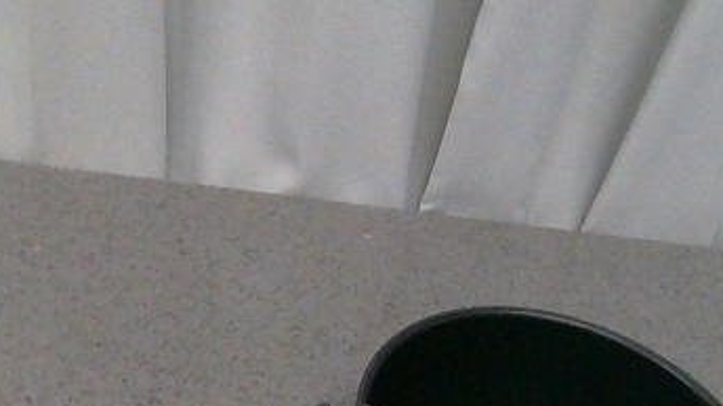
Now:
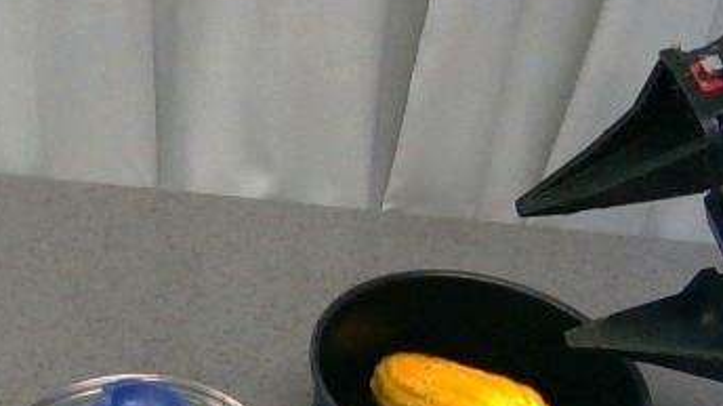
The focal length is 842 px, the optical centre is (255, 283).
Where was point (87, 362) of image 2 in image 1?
[83, 398]
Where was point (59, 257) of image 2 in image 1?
[54, 264]
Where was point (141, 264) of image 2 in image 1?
[148, 273]
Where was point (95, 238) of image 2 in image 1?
[95, 241]
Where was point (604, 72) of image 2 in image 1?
[687, 64]
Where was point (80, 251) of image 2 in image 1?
[78, 256]
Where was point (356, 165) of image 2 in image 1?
[393, 161]
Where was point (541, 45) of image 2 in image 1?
[614, 29]
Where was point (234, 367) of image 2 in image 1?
out of view
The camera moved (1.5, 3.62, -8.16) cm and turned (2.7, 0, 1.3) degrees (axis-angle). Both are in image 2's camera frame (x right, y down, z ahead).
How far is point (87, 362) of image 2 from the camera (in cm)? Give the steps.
Match in image 1: (83, 398)
Lens distortion: small
Corrected for the turn = (83, 398) rotated by (-2.7, 0, -1.3) degrees = (85, 443)
Shift in y = 443 − 362 = 81 px
Pixels from centre = 443 − 283 = 160 px
Depth = (focal length × move down − pixels from centre × move ahead) ÷ shift = (842 × 3.62 − 160 × (-8.16)) ÷ 81 = (3048.04 − (-1305.6)) ÷ 81 = 4353.64 ÷ 81 = 53.7 cm
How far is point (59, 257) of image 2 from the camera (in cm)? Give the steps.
Match in image 1: (54, 264)
Lens distortion: small
Corrected for the turn = (54, 264) rotated by (-2.7, 0, -1.3) degrees = (54, 308)
Shift in y = 308 − 257 = 51 px
Pixels from centre = 308 − 283 = 25 px
Depth = (focal length × move down − pixels from centre × move ahead) ÷ shift = (842 × 3.62 − 25 × (-8.16)) ÷ 51 = (3048.04 − (-204)) ÷ 51 = 3252.04 ÷ 51 = 63.8 cm
